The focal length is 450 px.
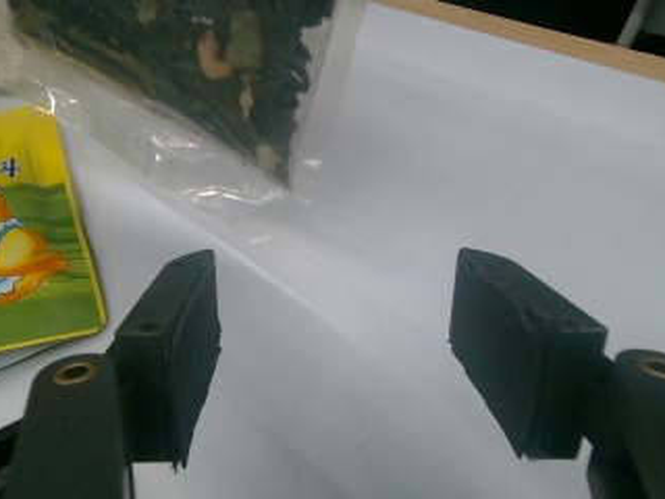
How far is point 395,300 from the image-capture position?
195 mm

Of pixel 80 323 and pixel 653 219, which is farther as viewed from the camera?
pixel 653 219

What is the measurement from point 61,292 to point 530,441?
17.6cm

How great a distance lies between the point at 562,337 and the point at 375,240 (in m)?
0.149

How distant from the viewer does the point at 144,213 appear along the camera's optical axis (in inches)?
8.90

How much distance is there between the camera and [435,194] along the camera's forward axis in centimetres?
24.2

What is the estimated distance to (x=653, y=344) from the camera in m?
0.186

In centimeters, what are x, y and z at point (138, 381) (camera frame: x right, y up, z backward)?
(-3.0, -2.0, -6.7)

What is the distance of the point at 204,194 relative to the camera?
0.237 metres

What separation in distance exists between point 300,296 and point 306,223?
0.045m

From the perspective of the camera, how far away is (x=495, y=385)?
0.087 metres

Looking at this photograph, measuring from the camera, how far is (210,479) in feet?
0.470

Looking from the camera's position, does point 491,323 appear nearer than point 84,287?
Yes

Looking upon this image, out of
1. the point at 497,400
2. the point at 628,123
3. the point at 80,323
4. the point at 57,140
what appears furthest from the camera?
the point at 628,123

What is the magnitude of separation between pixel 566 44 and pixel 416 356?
1.213ft

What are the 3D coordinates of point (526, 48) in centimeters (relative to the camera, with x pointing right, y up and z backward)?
(15.1, 15.7, -36.4)

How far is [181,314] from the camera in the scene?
0.239 feet
